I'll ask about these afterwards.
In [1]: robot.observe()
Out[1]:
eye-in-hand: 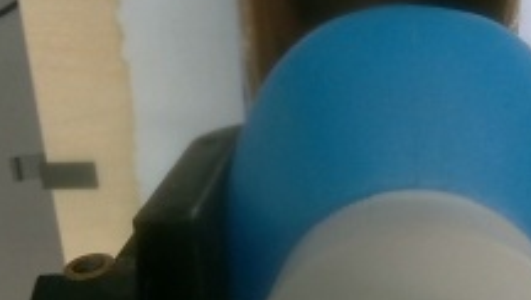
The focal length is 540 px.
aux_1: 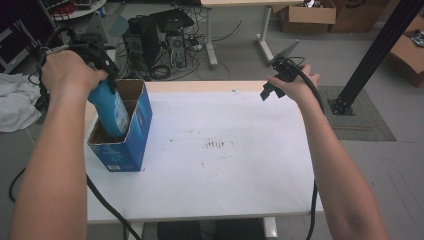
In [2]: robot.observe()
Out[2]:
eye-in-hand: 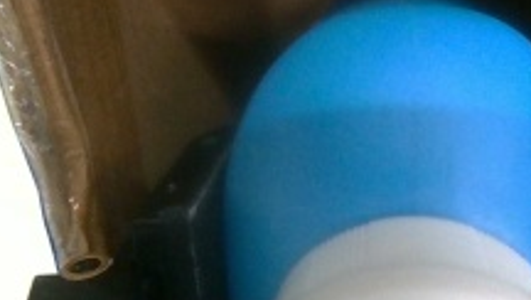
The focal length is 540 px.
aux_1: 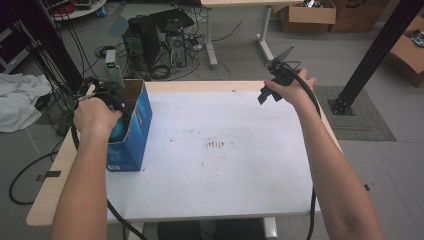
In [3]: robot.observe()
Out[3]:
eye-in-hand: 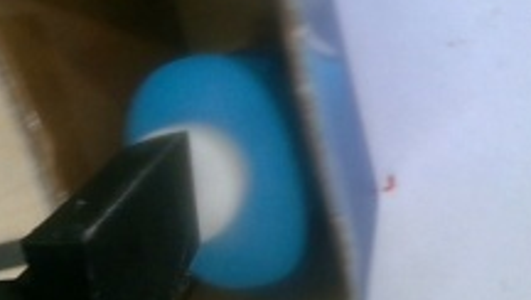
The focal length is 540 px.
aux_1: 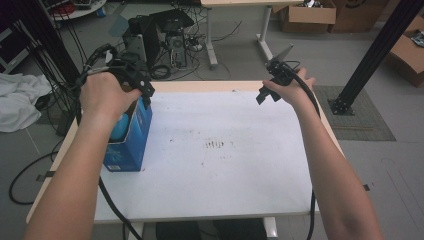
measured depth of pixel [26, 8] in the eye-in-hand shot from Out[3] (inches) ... 7.8
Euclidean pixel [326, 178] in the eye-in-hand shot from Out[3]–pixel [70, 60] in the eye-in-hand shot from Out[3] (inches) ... 4.5
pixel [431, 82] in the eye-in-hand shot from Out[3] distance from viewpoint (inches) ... 12.2
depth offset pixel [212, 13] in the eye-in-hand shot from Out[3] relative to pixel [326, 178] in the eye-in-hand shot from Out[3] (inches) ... 6.1
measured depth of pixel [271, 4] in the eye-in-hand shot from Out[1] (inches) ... 9.3
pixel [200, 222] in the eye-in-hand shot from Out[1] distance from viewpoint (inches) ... 3.0
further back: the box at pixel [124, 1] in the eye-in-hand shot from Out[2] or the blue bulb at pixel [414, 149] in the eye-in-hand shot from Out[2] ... box
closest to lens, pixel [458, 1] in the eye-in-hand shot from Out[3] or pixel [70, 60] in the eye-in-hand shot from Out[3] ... pixel [70, 60] in the eye-in-hand shot from Out[3]
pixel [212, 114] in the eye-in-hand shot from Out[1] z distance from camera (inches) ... 15.3
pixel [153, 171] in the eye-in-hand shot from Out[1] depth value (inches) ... 16.2
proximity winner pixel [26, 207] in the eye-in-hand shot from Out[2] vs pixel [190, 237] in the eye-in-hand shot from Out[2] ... pixel [190, 237] in the eye-in-hand shot from Out[2]
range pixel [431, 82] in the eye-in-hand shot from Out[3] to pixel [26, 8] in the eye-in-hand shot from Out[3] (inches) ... 8.4
